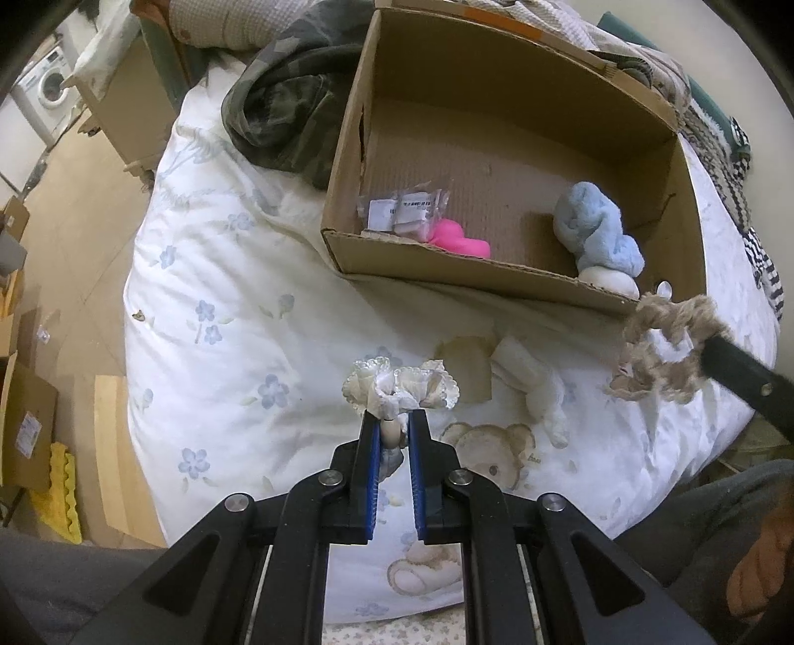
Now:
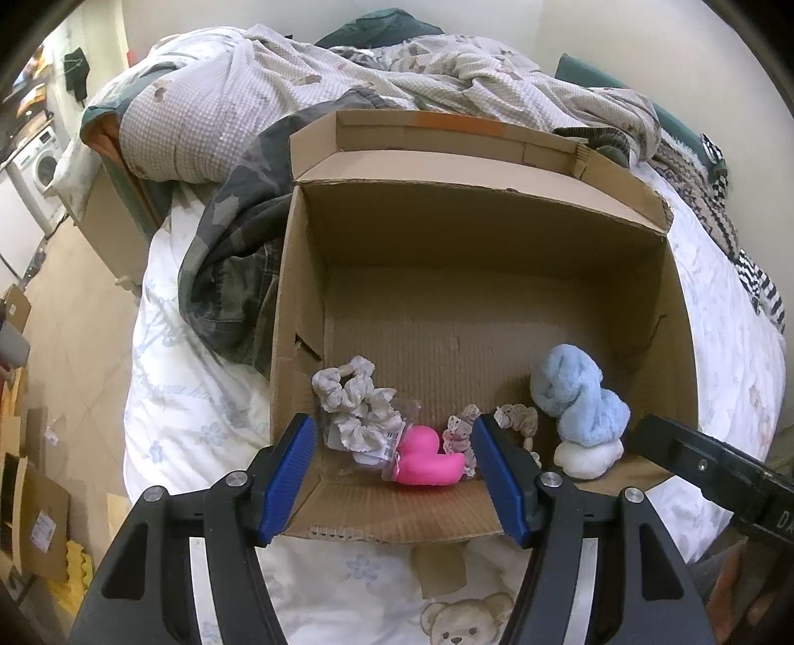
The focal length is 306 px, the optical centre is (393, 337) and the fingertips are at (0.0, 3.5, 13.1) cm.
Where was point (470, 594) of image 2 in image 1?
[493, 419]
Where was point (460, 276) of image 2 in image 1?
[495, 125]
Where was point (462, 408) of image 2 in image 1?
[491, 222]
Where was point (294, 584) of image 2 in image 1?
[300, 382]
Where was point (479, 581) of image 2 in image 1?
[503, 403]
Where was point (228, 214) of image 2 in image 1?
[289, 47]
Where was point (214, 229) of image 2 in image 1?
[275, 55]
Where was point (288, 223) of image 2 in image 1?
[368, 35]
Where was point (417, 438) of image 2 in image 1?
[446, 226]
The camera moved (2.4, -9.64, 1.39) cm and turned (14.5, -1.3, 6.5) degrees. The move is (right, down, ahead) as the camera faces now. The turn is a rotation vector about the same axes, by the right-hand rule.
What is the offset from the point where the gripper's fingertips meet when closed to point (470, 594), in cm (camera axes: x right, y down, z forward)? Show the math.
Match in image 1: (493, 419)
Lens distortion: too large to triangulate
Depth ≈ 15.9 cm
Right of the camera ≈ 5.6 cm
Down from the camera ≈ 18.8 cm
From the fingertips = (right, down, depth) - fingertips = (5.6, 18.8, 15.9) - (0.0, 3.5, 13.1) = (5.6, 15.3, 2.8) cm
Is that point where the fingertips would close? no
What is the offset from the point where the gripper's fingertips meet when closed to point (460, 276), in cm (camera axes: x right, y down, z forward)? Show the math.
Match in image 1: (495, 125)
Lens distortion: too large to triangulate
Depth ≈ 25.5 cm
Right of the camera ≈ 5.8 cm
Down from the camera ≈ -5.2 cm
From the fingertips = (right, down, depth) - fingertips = (5.8, -5.2, 25.5) - (0.0, 3.5, 13.1) = (5.8, -8.7, 12.4) cm
Is that point where the fingertips would close? no
